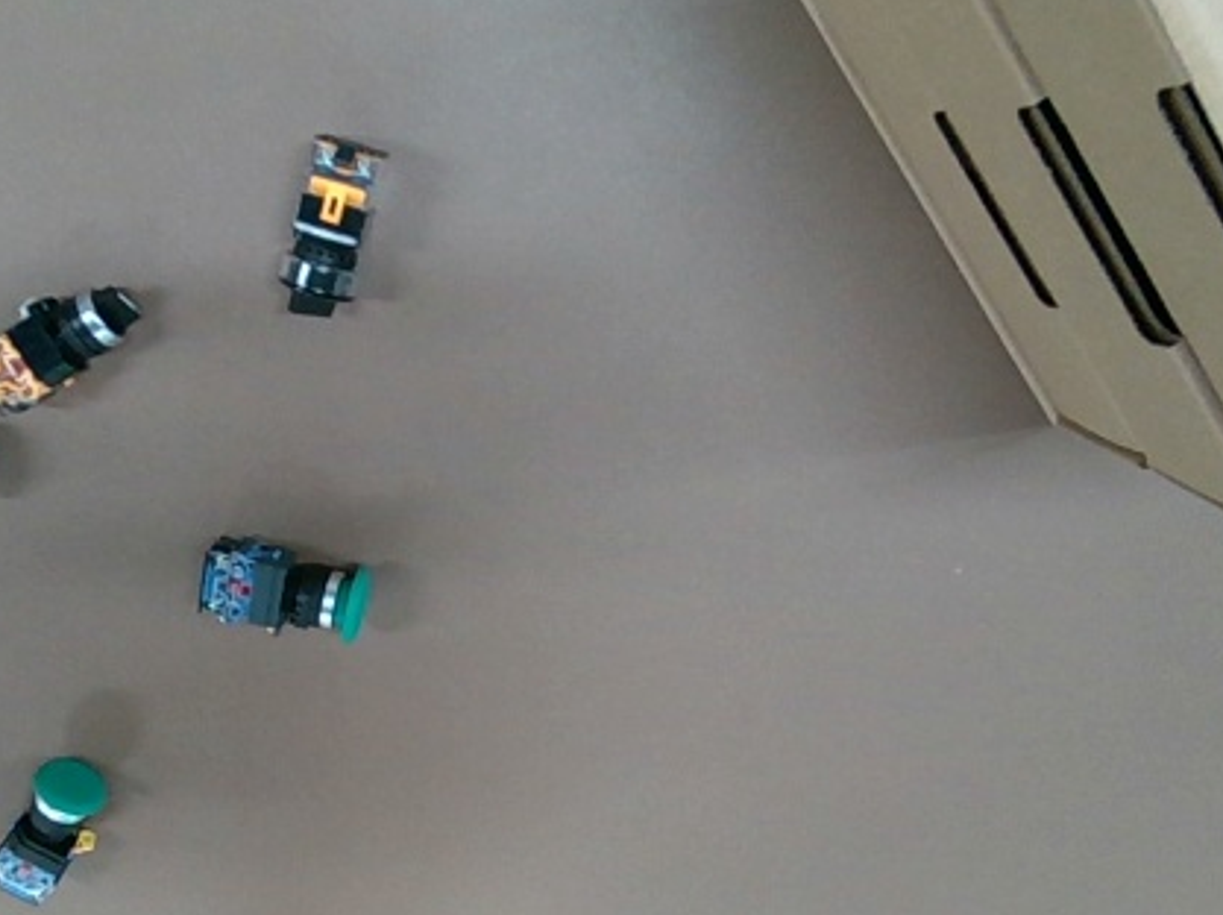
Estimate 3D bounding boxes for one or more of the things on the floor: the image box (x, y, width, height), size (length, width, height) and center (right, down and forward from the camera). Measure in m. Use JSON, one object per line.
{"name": "orange and black toy", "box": [279, 135, 108, 182], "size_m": [0.077, 0.032, 0.035], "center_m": [-0.123, -0.101, 0.496]}

